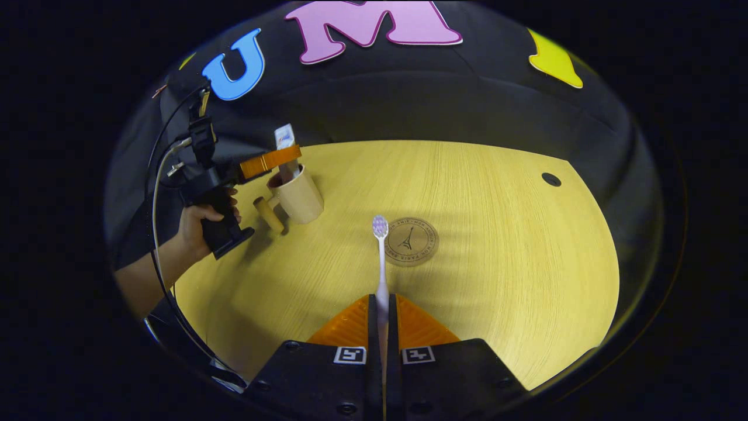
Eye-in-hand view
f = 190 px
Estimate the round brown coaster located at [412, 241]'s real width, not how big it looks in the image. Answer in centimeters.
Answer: 7.7 cm
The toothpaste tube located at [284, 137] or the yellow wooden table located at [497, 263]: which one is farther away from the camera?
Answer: The toothpaste tube
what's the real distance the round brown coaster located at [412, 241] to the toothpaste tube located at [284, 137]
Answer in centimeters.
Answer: 28.9 cm
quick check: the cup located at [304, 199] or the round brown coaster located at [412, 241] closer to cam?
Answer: The round brown coaster
